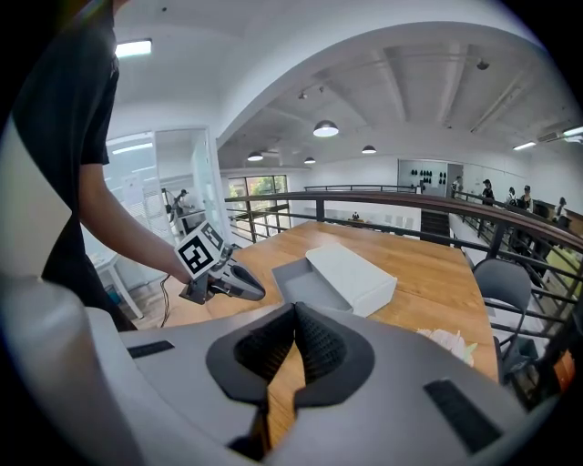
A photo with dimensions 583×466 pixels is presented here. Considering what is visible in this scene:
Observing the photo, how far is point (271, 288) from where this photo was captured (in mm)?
446

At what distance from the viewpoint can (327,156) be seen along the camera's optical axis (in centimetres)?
535.2

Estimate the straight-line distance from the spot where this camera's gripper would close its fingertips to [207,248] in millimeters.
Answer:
170

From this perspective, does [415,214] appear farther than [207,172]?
Yes

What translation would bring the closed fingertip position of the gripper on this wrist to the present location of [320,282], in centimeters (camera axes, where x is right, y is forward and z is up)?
(9.3, 32.3, -10.5)

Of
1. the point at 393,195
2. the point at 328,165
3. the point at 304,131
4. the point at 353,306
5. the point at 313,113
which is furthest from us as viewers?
the point at 328,165

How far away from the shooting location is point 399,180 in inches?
186.79

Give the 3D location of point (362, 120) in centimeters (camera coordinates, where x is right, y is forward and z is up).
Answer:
(223.4, 350.3, 370.9)

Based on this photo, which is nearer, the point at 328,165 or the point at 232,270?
the point at 232,270

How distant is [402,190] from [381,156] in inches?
65.28

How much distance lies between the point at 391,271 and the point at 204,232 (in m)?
0.585

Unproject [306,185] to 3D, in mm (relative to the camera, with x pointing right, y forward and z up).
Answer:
(636, 6621, 2412)

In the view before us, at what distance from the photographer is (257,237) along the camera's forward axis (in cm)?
281.9

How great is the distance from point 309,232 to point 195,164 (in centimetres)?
331.8

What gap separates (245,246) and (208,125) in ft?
8.201

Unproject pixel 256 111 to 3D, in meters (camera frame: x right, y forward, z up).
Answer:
(-0.521, 1.528, 1.713)

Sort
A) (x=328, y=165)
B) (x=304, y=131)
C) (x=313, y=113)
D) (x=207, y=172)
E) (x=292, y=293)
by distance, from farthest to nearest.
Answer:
(x=328, y=165) > (x=304, y=131) > (x=313, y=113) > (x=207, y=172) > (x=292, y=293)

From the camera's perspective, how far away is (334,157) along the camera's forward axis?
5.241 metres

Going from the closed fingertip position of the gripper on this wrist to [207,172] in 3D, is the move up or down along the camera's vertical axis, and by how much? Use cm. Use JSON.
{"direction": "up", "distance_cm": 127.2}

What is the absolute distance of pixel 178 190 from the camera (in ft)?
9.695

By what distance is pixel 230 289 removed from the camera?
249 mm

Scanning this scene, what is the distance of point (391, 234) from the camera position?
74.1cm

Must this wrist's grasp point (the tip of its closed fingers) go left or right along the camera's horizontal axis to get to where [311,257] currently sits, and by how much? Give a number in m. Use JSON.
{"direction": "right", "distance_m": 0.066}

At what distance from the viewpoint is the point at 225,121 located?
1830mm

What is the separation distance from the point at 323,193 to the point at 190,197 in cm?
377.2

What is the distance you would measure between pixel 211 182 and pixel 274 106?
260.8 centimetres

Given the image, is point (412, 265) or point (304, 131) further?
point (304, 131)
